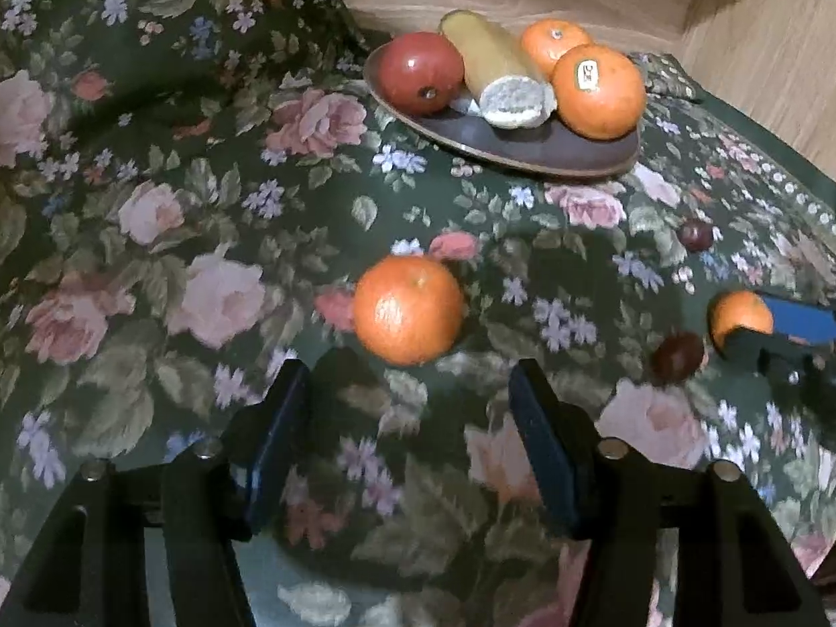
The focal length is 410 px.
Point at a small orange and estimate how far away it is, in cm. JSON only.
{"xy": [409, 300], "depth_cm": 12.3}
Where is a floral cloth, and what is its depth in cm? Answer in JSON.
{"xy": [182, 157], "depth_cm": 19.4}
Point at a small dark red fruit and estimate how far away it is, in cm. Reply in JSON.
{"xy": [420, 70], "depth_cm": 20.1}
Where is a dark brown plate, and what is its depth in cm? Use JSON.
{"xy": [551, 151], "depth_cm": 23.0}
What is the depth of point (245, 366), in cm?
12.7
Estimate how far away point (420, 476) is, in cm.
11.0
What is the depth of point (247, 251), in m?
0.164
